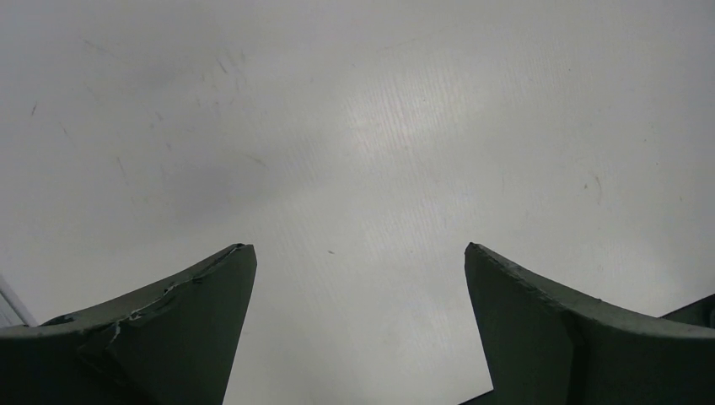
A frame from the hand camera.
Is point (112, 154) set back farther from the camera than point (490, 289)? Write 1 for yes and 0 for no.
1
Is the gap between the camera and point (35, 304) smaller than 30 inches? Write 1 for yes and 0 for no.
1
I'm trying to figure out if point (447, 155) or point (180, 81) is closer to the camera. Which?
Point (180, 81)
Depth of point (50, 221) from the viewer?
Approximately 13.1 inches
